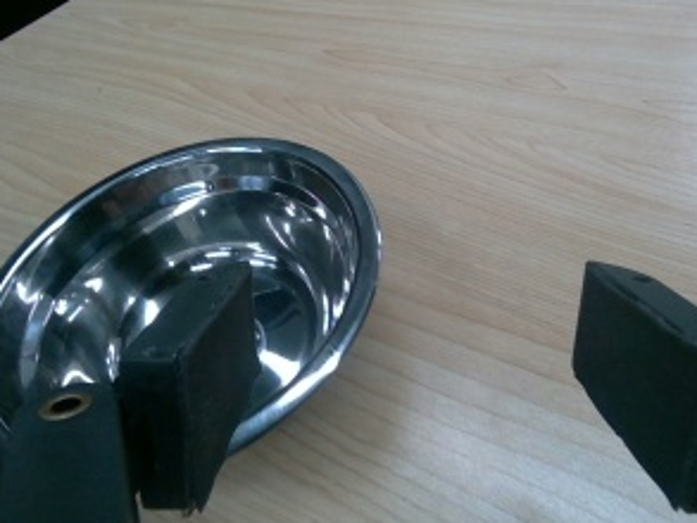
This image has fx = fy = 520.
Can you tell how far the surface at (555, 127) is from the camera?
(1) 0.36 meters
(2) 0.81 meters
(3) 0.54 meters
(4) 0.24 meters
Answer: (4) 0.24 meters
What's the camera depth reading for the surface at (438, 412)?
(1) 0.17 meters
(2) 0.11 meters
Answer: (1) 0.17 meters
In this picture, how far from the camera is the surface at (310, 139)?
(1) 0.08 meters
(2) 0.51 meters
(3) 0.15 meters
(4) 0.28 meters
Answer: (4) 0.28 meters
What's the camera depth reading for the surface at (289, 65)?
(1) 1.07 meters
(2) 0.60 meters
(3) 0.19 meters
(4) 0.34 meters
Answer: (4) 0.34 meters
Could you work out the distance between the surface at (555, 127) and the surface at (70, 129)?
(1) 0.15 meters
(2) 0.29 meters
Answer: (2) 0.29 meters
